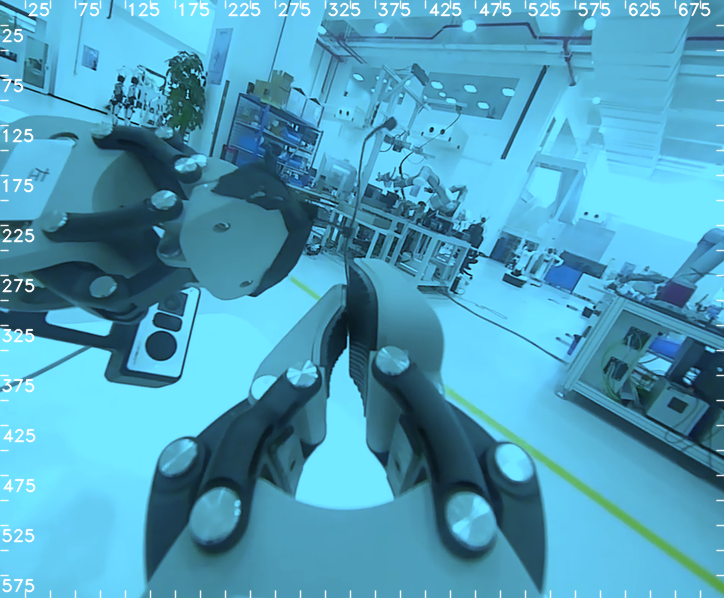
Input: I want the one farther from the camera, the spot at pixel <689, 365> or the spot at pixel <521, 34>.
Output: the spot at pixel <521, 34>
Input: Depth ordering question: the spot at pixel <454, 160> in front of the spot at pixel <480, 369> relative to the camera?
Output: no
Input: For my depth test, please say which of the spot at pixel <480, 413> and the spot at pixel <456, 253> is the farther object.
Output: the spot at pixel <456, 253>
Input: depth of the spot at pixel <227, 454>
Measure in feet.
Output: about 0.2 ft
